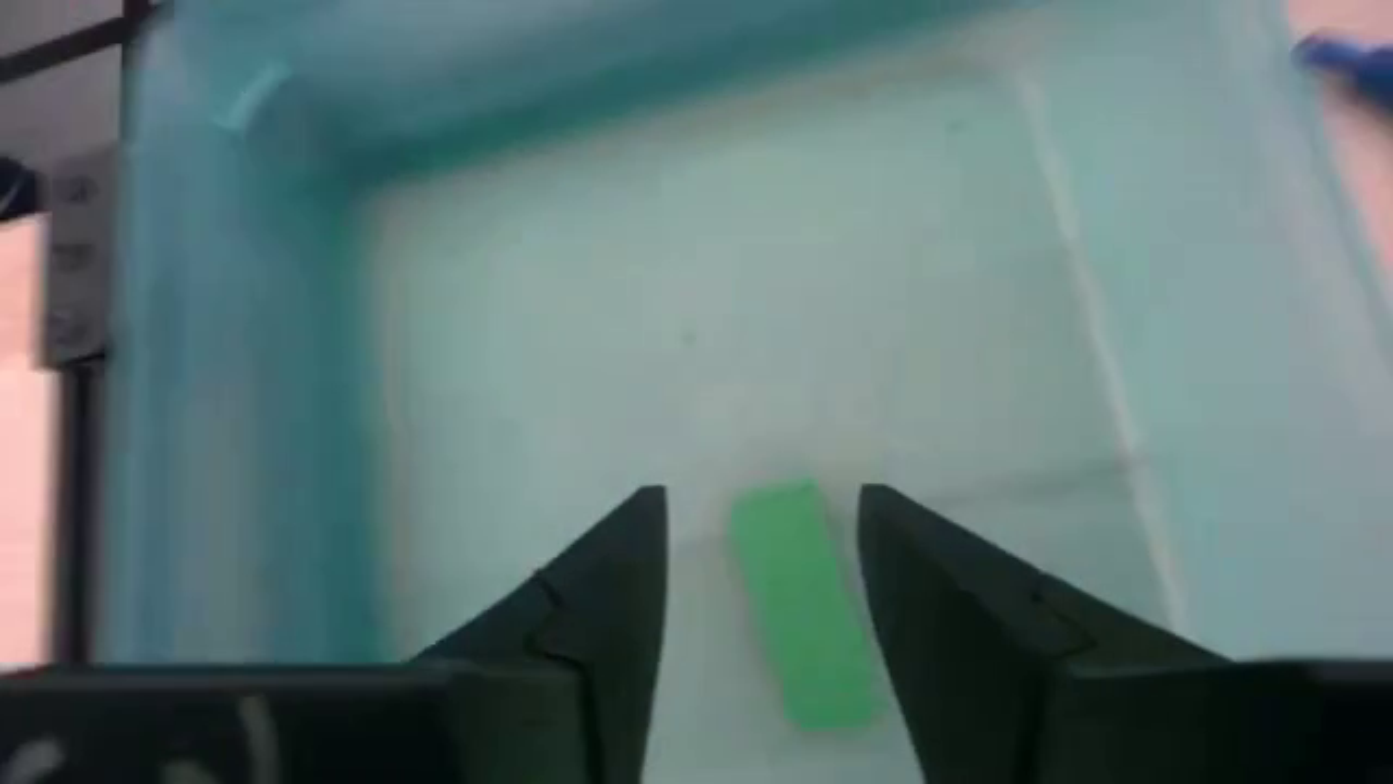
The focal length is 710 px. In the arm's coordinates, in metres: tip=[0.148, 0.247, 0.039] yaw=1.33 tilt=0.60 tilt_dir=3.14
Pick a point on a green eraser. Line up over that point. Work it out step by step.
Green eraser: at (799, 604)
Going straight down, the gripper lands at: (783, 536)
Offset right in the image ≈ 0.003 m
Offset up in the image ≈ -0.015 m
Image right, in the arm's axes = (cos(yaw), sin(yaw)) = (cos(1.33), sin(1.33)) = (0.238, 0.971)
Image up, in the arm's axes = (-sin(yaw), cos(yaw)) = (-0.971, 0.238)
Move = offset right × image right + offset up × image up = 0.003 × (0.238, 0.971) + (-0.015) × (-0.971, 0.238) = (0.015, -0.001) m
Goal = tip + move = (0.148, 0.247) + (0.015, -0.001) = (0.163, 0.246) m
Length of the move = √(0.015² + (-0.001)²) = 0.015 m
Lined up before moving (within 0.02 m)? 0.015 < 0.02, so yes
